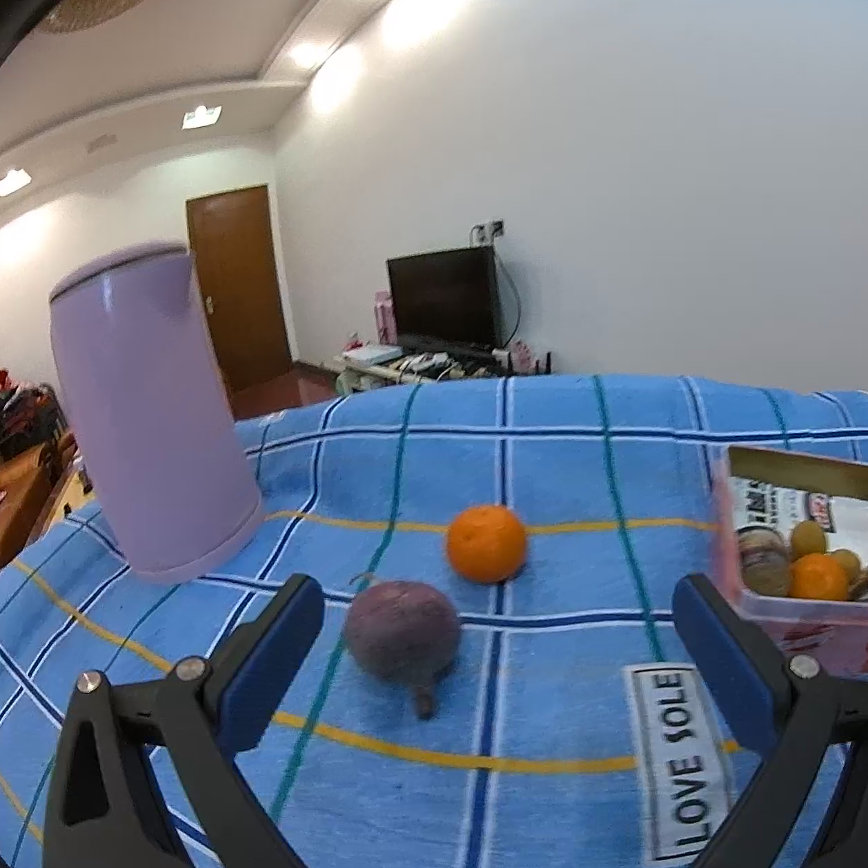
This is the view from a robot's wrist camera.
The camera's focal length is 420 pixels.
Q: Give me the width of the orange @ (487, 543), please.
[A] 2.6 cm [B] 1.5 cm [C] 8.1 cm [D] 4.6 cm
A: [D] 4.6 cm
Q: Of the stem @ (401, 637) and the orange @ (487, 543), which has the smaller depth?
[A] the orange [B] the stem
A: [B] the stem
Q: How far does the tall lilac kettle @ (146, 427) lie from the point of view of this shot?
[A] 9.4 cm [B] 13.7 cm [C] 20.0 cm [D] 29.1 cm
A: [C] 20.0 cm
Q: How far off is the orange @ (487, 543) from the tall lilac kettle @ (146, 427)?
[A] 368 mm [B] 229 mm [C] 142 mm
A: [B] 229 mm
